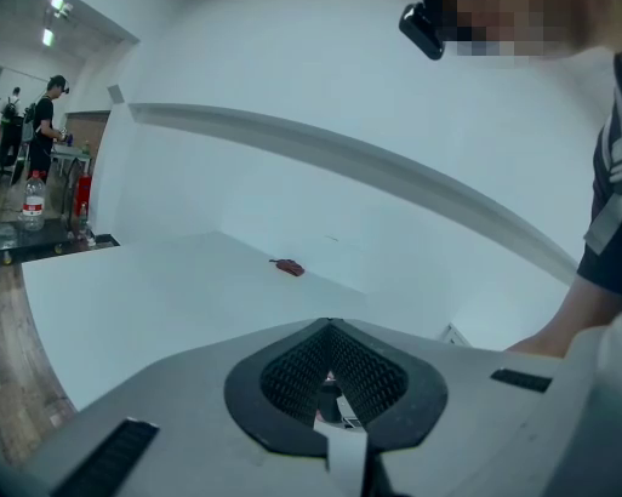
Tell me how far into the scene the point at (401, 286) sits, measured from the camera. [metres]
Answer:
roughly 0.896 m
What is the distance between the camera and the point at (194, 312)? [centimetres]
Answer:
roughly 45.8 cm
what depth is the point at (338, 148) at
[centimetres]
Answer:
roughly 81.7 cm
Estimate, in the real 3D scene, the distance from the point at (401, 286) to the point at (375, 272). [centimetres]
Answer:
roughly 16.7 cm
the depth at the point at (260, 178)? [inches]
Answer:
roughly 37.4 in
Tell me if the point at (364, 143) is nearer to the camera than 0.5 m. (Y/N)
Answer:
N
